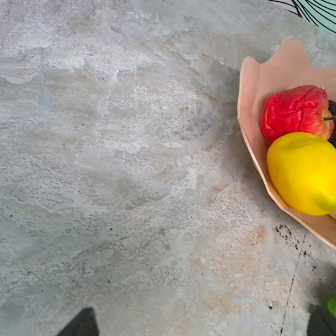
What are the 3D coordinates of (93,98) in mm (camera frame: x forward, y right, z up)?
(281, -71, 64)

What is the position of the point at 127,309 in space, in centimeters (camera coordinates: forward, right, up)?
(20.9, -2.8, -9.8)

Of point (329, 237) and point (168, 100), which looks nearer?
point (329, 237)

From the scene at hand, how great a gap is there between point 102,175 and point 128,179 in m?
0.023

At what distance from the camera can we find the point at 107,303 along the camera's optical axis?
8.20 inches

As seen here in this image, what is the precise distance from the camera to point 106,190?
0.244 metres

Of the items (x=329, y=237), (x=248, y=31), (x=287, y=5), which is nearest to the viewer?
(x=329, y=237)

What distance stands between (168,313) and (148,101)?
192 mm

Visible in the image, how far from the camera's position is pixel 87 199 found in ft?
0.775

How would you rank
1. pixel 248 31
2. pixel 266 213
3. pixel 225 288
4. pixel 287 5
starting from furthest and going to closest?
pixel 287 5 > pixel 248 31 > pixel 266 213 > pixel 225 288

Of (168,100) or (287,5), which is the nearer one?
(168,100)

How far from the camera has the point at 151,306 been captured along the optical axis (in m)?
0.215

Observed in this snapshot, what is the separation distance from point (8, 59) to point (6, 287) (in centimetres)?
18.8

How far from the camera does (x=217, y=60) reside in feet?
1.193

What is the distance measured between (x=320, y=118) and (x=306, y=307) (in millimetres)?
171

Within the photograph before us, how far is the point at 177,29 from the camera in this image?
0.365 m

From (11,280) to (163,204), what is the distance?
0.120 metres

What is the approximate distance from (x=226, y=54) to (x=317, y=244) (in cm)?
26.0

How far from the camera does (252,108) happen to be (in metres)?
0.288

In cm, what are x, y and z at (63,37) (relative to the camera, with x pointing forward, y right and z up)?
(30.3, -10.7, 12.9)

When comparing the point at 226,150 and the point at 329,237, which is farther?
the point at 226,150

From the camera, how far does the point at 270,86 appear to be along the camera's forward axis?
0.312 meters

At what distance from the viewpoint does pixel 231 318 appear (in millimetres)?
225
